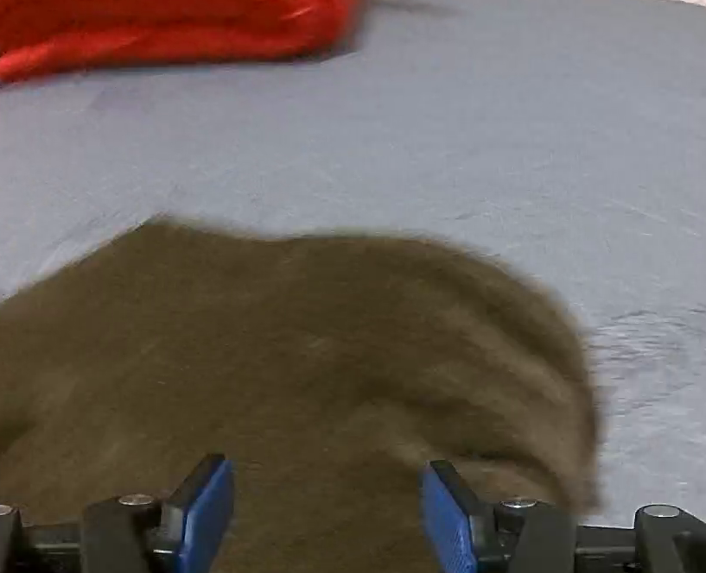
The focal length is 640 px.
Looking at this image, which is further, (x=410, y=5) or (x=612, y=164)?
(x=410, y=5)

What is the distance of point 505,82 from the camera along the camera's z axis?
0.751 m

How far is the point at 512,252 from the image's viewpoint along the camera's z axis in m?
0.465

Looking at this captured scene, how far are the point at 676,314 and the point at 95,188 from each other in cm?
51.9

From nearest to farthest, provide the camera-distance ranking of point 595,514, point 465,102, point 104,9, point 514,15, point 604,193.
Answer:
point 595,514 < point 604,193 < point 465,102 < point 104,9 < point 514,15

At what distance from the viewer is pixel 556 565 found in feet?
0.245

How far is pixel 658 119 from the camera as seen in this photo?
0.658m

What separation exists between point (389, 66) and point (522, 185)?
0.350 metres

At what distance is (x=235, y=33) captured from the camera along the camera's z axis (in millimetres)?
844

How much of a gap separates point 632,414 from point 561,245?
0.171 metres

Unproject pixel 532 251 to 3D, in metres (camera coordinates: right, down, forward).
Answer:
(0.133, -0.027, 0.467)

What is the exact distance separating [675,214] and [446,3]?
29.36 inches

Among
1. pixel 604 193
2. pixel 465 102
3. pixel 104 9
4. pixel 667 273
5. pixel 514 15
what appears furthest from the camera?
pixel 514 15

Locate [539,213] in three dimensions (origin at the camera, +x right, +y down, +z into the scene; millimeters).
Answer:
(152, -60, 510)

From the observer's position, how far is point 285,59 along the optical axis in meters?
0.866

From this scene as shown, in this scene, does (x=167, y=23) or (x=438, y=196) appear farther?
(x=167, y=23)

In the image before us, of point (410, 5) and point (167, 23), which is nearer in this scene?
point (167, 23)

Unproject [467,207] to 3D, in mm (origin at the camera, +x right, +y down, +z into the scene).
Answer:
(94, -65, 521)

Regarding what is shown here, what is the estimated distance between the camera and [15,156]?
67.8 centimetres

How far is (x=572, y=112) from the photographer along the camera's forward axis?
67.8 centimetres

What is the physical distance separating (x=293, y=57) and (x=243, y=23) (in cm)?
8.7

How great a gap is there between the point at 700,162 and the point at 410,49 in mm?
450

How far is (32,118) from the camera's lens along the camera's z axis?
0.777 metres
